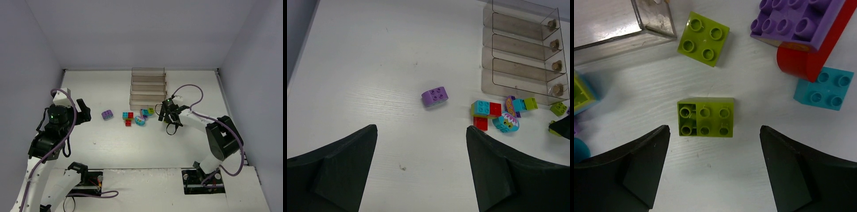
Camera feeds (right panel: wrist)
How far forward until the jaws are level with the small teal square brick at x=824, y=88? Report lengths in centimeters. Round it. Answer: 2
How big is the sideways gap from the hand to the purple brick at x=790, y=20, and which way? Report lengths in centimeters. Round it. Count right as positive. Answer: 5
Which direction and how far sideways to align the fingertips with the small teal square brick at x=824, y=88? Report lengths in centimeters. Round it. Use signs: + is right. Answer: 9
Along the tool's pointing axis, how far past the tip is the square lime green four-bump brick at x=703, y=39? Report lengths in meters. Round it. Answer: 0.04
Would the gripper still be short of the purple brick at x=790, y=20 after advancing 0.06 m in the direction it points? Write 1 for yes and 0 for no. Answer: 0
